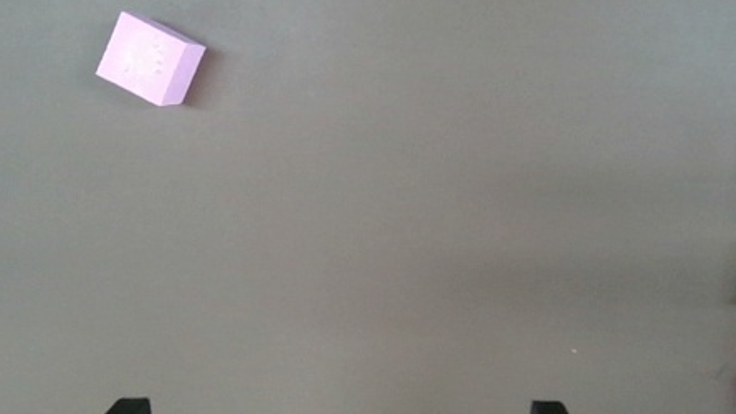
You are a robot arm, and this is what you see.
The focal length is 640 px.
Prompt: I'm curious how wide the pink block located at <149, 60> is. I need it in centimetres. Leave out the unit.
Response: 7.7

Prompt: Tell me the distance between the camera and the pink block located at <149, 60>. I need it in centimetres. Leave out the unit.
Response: 55.4

